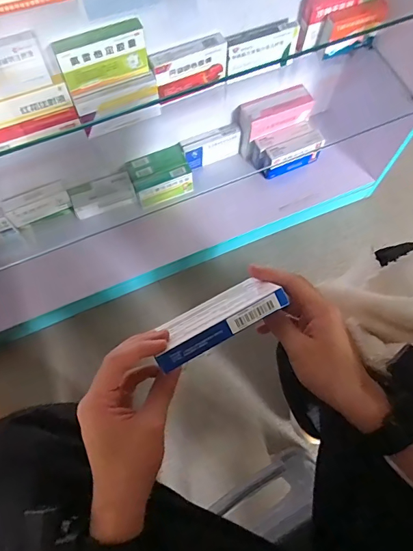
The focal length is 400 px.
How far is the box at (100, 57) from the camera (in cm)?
64.8
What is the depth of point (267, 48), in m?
0.759
